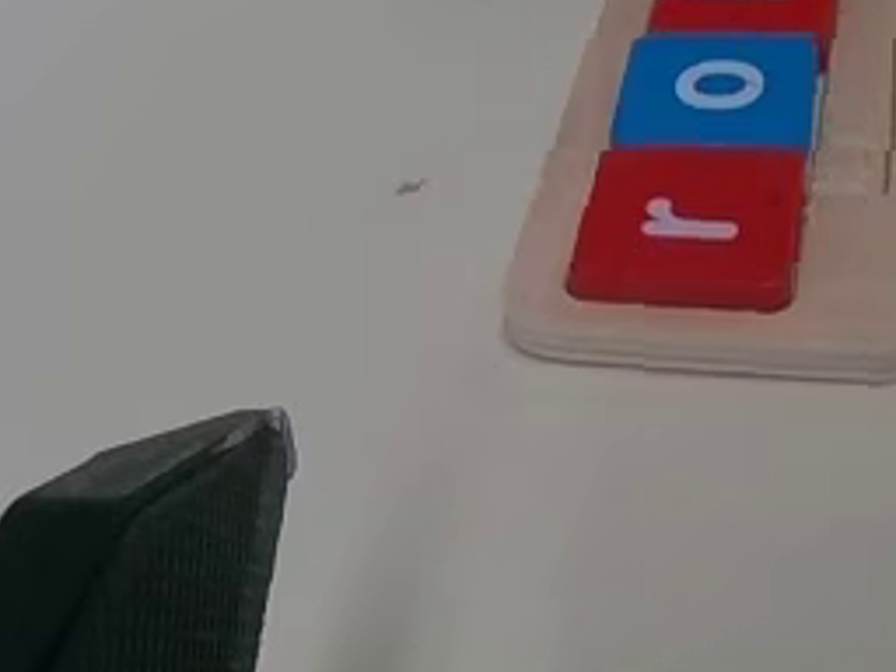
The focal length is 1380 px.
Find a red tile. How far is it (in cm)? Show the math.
Location: (687, 229)
Edge pixels: (581, 222), (798, 232)
Size in pixels = √((798 − 581)² + (232 − 222)²) = 217 px
Actual size ≈ 3.1 cm
Depth = focal length × actual size / size in pixels = 1380 × 3.1 / 217 = 19.7 cm
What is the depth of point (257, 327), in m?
0.198
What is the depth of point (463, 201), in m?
0.214
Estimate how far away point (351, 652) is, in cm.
15.9
